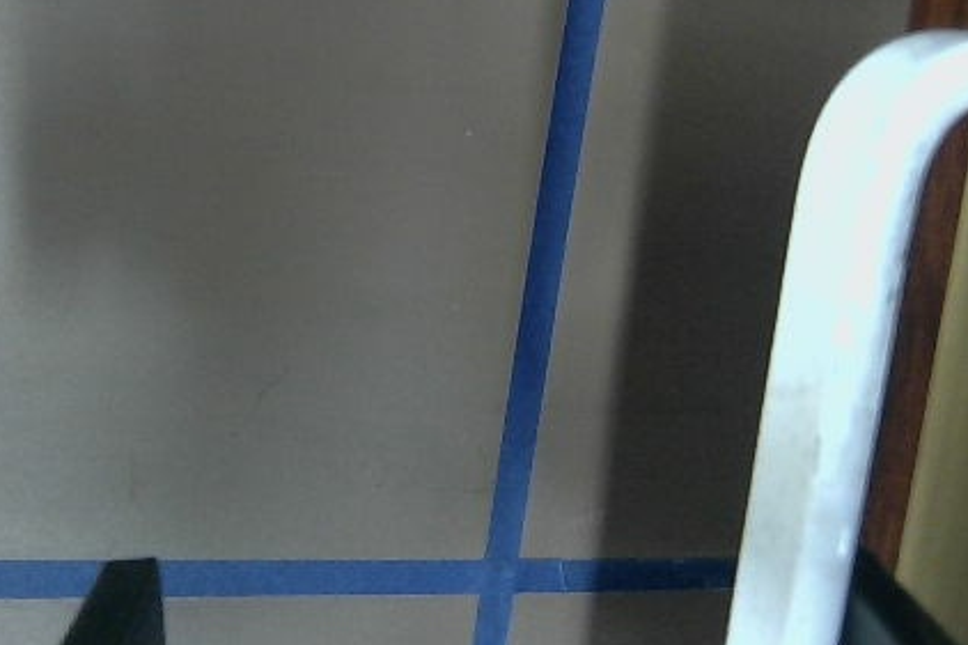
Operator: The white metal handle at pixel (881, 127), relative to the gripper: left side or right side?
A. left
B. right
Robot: B. right
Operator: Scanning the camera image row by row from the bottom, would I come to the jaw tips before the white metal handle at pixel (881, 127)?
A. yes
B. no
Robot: A. yes
